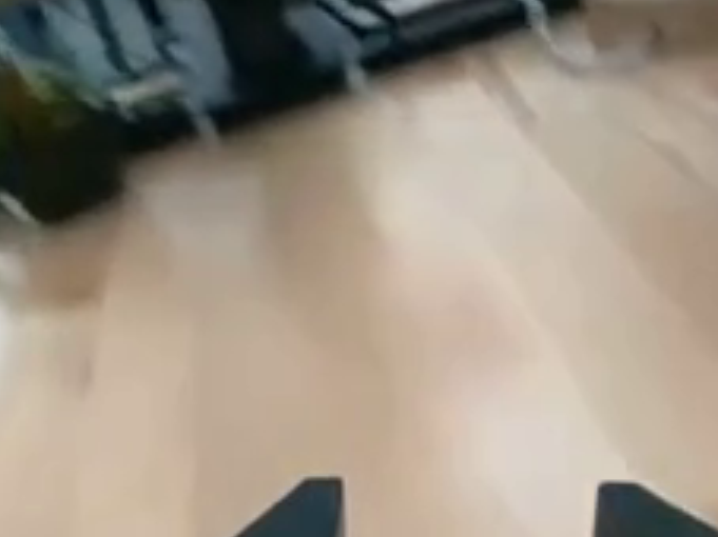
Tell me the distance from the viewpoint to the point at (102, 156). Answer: About 25.6 in from the camera.
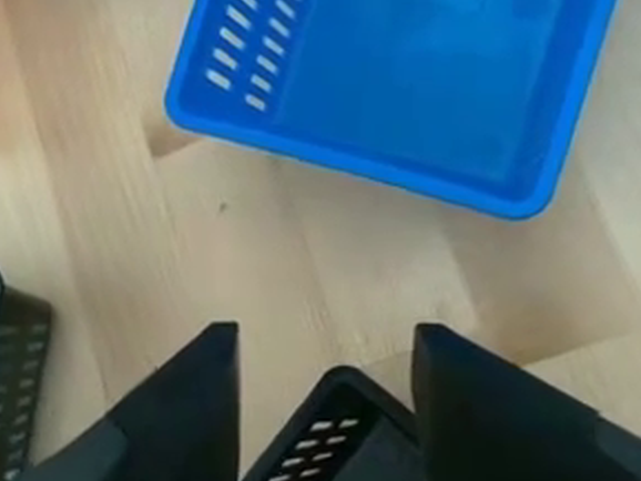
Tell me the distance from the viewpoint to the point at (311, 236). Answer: About 10.2 in from the camera.
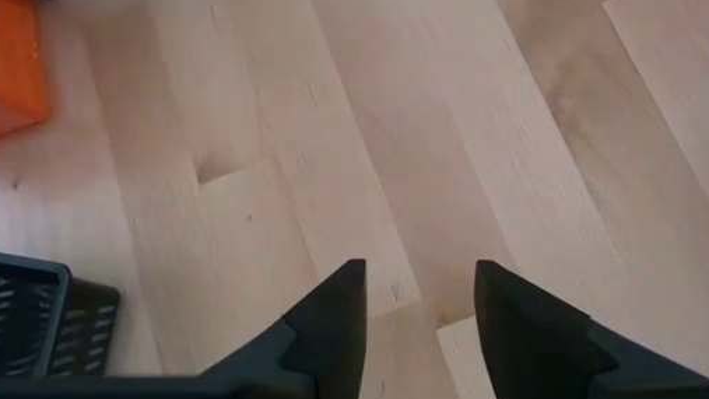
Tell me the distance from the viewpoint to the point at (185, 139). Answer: About 10.4 in from the camera.
